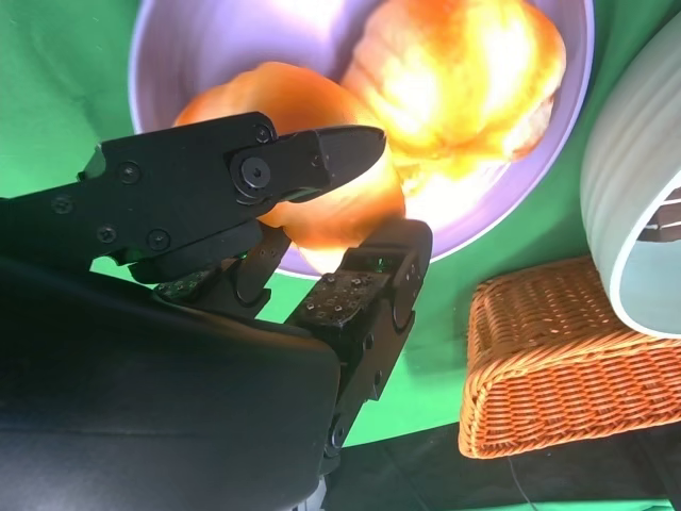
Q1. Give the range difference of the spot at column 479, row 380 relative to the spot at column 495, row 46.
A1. 9.2 centimeters.

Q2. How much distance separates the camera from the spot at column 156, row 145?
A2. 9.2 centimeters.

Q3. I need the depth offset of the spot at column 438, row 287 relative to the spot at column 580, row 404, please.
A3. -6.4 centimeters.

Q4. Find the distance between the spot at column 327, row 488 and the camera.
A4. 78.0 centimeters.

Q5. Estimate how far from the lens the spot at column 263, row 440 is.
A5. 8.8 centimeters.

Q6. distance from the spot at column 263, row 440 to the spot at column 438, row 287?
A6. 23.9 centimeters.

